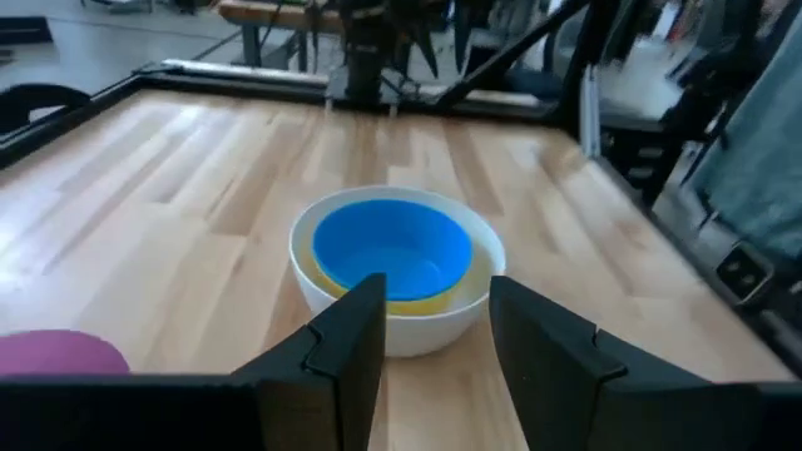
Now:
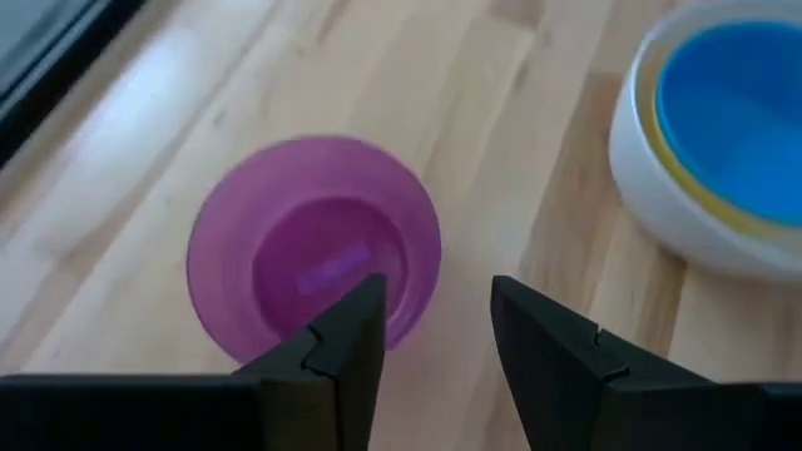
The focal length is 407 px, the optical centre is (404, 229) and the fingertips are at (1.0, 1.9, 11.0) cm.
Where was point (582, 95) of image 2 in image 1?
[287, 270]
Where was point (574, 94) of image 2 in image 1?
[281, 271]
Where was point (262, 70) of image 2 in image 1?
out of view
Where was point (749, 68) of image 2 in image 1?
[376, 230]
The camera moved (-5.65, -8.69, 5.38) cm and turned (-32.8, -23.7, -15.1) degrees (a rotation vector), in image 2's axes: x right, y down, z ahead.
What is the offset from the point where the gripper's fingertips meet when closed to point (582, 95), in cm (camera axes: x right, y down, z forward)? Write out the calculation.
Match in image 1: (287, 270)
Lens distortion: small
Without the rotation = (287, 270) rotated by (32.8, 23.7, 15.1) degrees = (485, 10)
Shift in x = 485 - 582 = -97 px
Pixels from centre = 485 - 404 = 81 px
Depth = (focal length * move right - pixels from centre * move ahead) / shift = (407 * (-5.65) - 81 * 5.38) / (-97) = (-2299.55 - 435.78) / (-97) = -2735.33 / (-97) = 28.2 cm
Right of the camera = (x - centre x) * depth / focal length = (582 - 404) * 28.2 / 407 = 12.3 cm
Down from the camera = (y - centre y) * depth / focal length = (95 - 229) * 28.2 / 407 = -9.3 cm
From the fingertips = (right, down, depth) - fingertips = (12.3, -9.3, 28.2) - (1.0, 1.9, 11.0) = (11.3, -11.2, 17.2) cm
Between the fingers? no
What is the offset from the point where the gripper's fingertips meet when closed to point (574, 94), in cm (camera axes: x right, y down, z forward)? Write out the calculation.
Match in image 1: (281, 271)
Lens distortion: small
Without the rotation = (281, 271) rotated by (32.8, 23.7, 15.1) degrees = (478, 10)
Shift in x = 478 - 574 = -96 px
Pixels from centre = 478 - 404 = 74 px
Depth = (focal length * move right - pixels from centre * move ahead) / shift = (407 * (-5.65) - 74 * 5.38) / (-96) = (-2299.55 - 398.12) / (-96) = -2697.67 / (-96) = 28.1 cm
Right of the camera = (x - centre x) * depth / focal length = (574 - 404) * 28.1 / 407 = 11.7 cm
Down from the camera = (y - centre y) * depth / focal length = (94 - 229) * 28.1 / 407 = -9.3 cm
From the fingertips = (right, down, depth) - fingertips = (11.7, -9.3, 28.1) - (1.0, 1.9, 11.0) = (10.7, -11.2, 17.1) cm
Between the fingers? no
